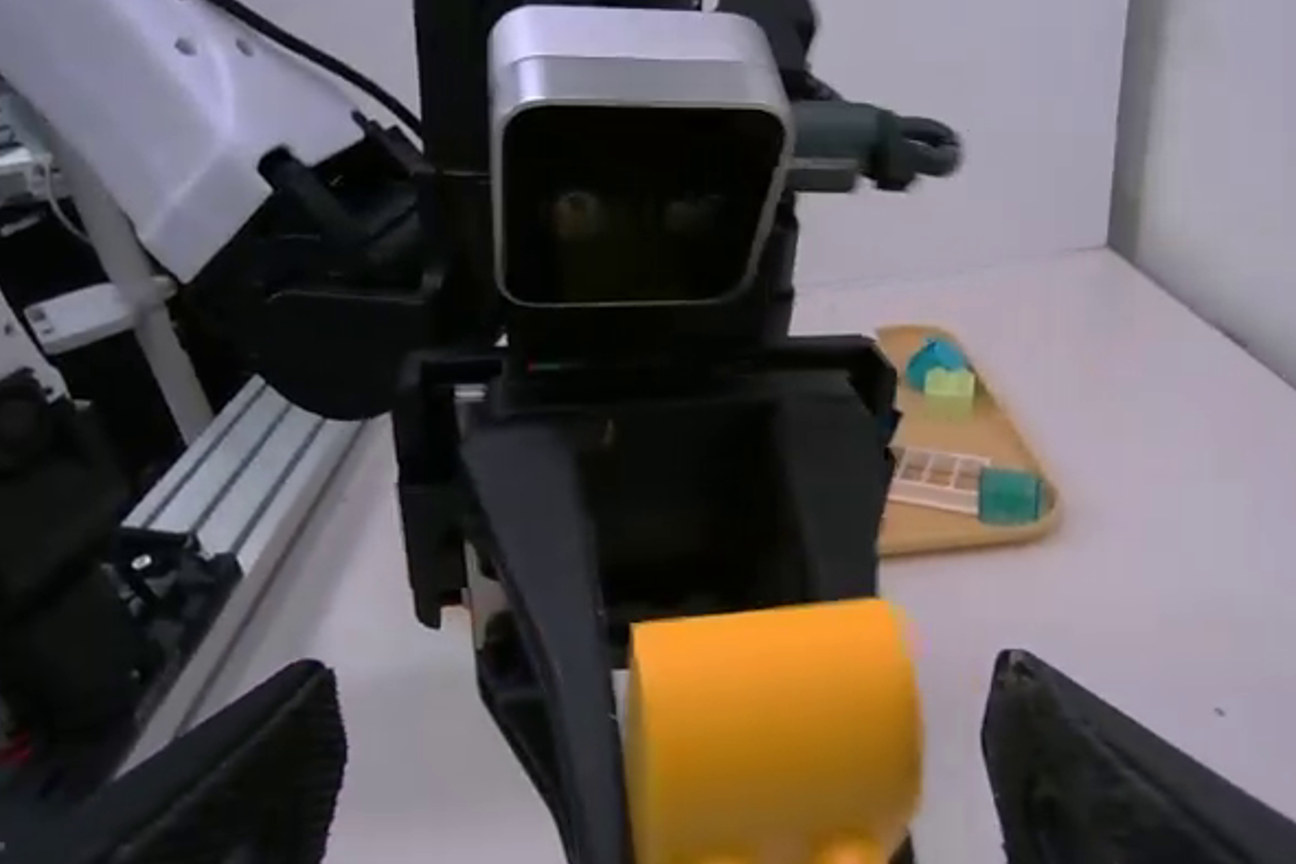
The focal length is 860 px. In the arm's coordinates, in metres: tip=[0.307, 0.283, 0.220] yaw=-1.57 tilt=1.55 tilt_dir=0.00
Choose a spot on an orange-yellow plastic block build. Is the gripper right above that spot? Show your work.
Orange-yellow plastic block build: at (770, 726)
Spot straight below the gripper: (660, 702)
Gap right in the picture ≈ 0.012 m
Gap up in the picture ≈ -0.003 m
Picture right, in the arm's axes = (cos(yaw), sin(yaw)) = (cos(-1.57), sin(-1.57)) = (0.001, -1.000)
Picture up, in the arm's axes = (-sin(yaw), cos(yaw)) = (1.000, 0.001)
Move = gap right · picture right + gap up · picture up = 0.012 · (0.001, -1.000) + (-0.003) · (1.000, 0.001) = (-0.003, -0.012) m
New position = tip + move = (0.307, 0.283) + (-0.003, -0.012) = (0.304, 0.271) m
Distance to move = √((-0.003)² + (-0.012)²) = 0.012 m
Lined up (within 0.02 m)? 0.012 < 0.02, so yes
